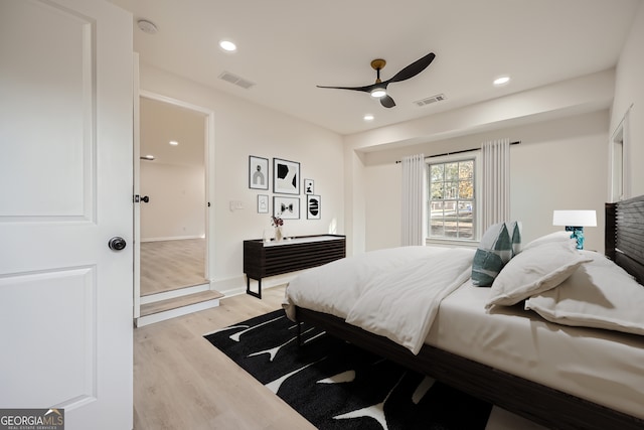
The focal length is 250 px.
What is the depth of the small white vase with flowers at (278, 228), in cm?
390.4
